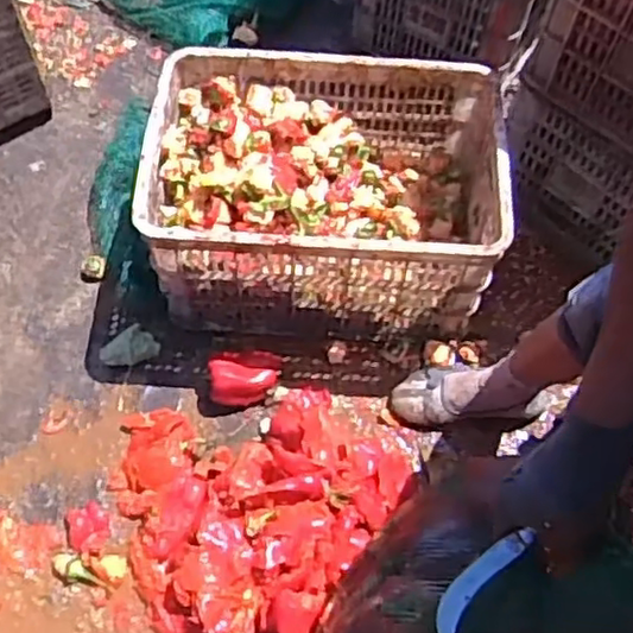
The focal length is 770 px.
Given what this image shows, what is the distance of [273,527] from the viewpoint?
42.26 inches

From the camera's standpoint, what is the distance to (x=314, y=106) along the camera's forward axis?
1245 mm

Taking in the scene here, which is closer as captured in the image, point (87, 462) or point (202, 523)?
point (202, 523)

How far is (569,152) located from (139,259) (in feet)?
2.422

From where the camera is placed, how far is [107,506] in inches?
45.52

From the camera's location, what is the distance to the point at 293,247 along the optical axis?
102.4 cm

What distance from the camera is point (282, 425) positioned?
115.4cm

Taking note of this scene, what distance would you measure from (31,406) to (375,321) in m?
0.565

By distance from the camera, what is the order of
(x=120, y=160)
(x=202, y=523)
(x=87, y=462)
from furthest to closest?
(x=120, y=160), (x=87, y=462), (x=202, y=523)

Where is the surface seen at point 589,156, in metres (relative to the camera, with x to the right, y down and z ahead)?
(0.438, -0.257, 1.211)

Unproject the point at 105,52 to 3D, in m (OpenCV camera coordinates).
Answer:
(-0.435, -0.542, 1.560)

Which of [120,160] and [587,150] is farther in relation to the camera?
[120,160]

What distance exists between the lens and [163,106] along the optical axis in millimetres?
1160

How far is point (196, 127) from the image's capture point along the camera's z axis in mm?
1150

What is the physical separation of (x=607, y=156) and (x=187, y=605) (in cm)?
90.6

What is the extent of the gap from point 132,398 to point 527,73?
81.8 cm

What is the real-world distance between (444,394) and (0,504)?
68.8 centimetres

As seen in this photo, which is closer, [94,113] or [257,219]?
[257,219]

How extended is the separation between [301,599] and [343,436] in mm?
242

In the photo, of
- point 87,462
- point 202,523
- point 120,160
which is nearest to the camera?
point 202,523

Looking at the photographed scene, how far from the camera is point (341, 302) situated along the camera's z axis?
1.196 m

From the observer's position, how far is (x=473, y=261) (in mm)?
1048

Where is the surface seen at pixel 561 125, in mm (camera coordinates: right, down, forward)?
(391, -306, 1206)
